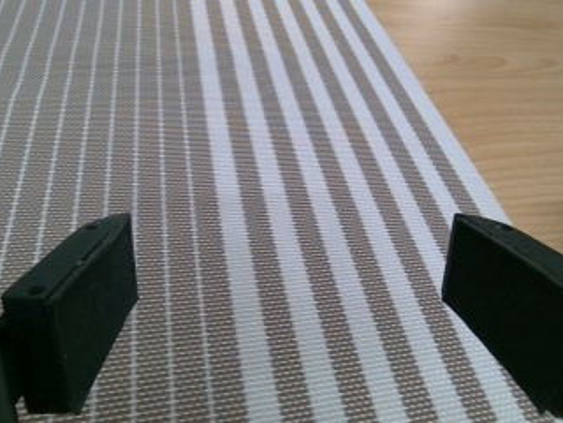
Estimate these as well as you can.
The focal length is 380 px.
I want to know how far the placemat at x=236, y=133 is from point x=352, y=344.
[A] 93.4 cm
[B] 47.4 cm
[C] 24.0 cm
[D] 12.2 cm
[D] 12.2 cm
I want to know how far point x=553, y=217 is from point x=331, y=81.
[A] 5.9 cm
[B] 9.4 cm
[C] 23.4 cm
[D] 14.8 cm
[D] 14.8 cm
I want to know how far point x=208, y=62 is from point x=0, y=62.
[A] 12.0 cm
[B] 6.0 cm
[A] 12.0 cm
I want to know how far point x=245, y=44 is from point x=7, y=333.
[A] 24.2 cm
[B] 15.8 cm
[A] 24.2 cm
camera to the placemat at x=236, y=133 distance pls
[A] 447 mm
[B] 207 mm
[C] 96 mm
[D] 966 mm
[B] 207 mm
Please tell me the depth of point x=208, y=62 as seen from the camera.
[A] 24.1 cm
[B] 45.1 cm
[A] 24.1 cm
